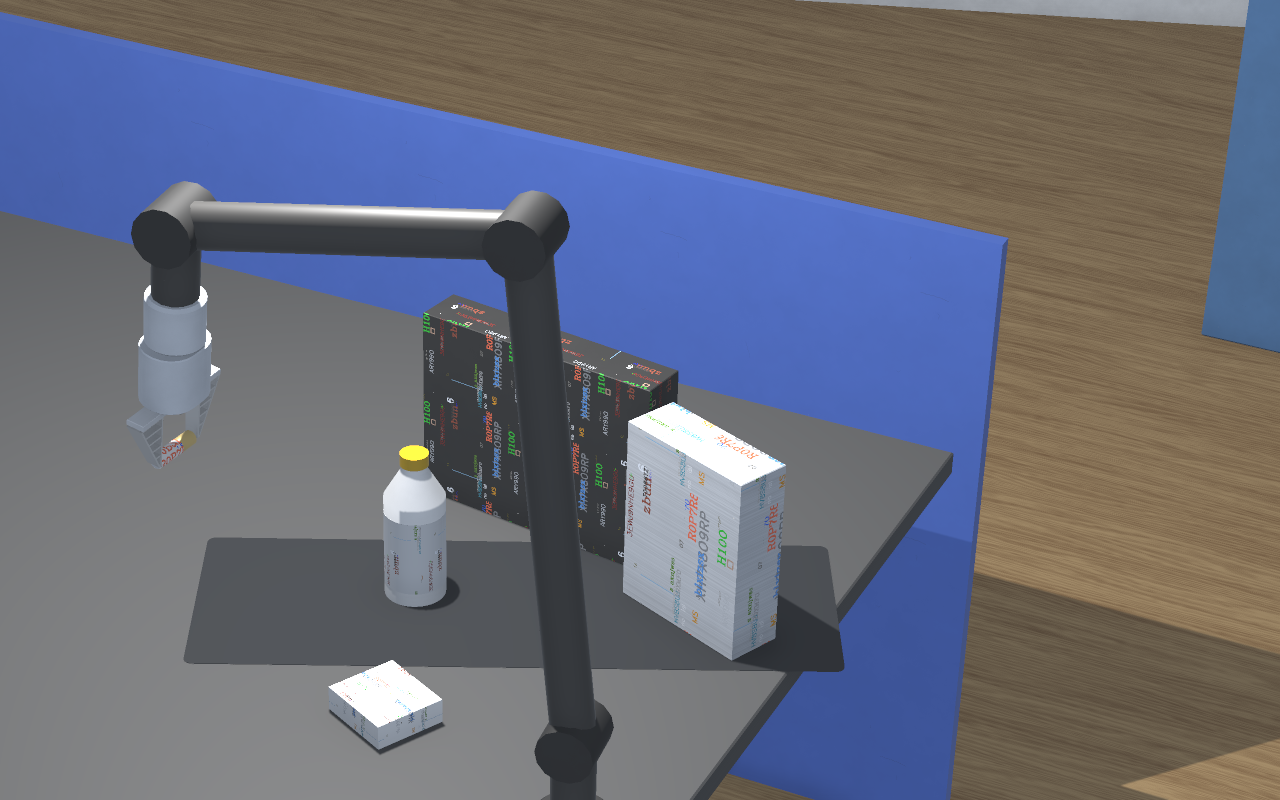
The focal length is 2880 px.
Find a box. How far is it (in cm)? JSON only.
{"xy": [385, 704], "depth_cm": 276.1}
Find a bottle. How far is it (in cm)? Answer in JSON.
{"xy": [414, 532], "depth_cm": 291.3}
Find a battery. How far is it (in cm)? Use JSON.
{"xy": [177, 447], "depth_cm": 255.7}
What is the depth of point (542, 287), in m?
2.35
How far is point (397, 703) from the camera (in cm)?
276.3
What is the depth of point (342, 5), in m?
5.98
